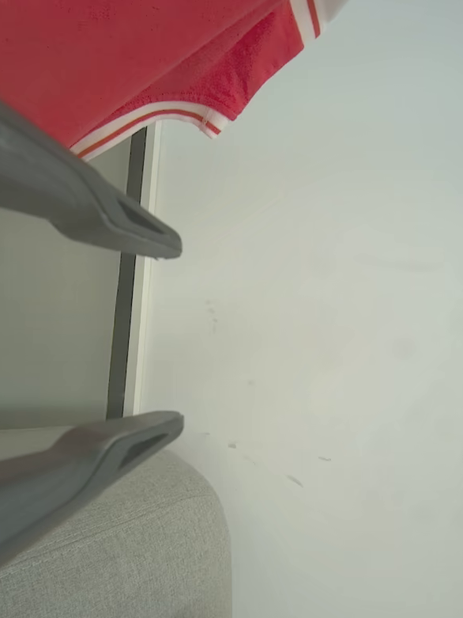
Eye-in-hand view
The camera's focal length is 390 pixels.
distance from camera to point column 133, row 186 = 700 mm.
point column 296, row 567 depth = 449 mm.
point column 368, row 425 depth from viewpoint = 456 mm.
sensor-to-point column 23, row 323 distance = 520 mm.
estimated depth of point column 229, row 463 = 517 mm.
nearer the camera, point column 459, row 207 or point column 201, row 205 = Point column 459, row 207.
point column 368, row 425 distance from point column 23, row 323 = 480 mm.
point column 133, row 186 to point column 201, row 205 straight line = 153 mm.
